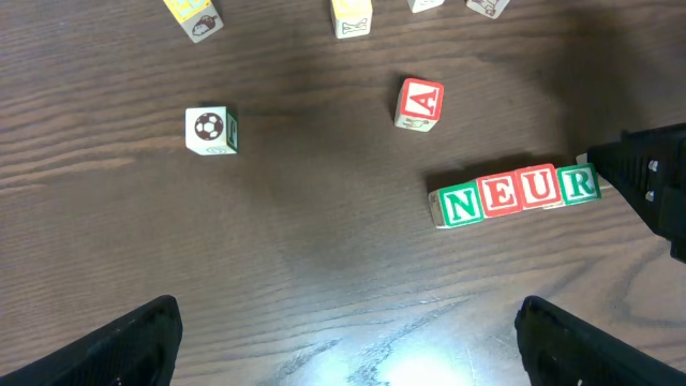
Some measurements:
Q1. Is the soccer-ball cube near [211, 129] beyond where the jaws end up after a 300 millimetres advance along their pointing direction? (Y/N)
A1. N

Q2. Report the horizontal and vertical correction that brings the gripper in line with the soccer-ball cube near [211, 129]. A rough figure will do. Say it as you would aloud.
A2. Left by ninety-seven millimetres and up by four millimetres

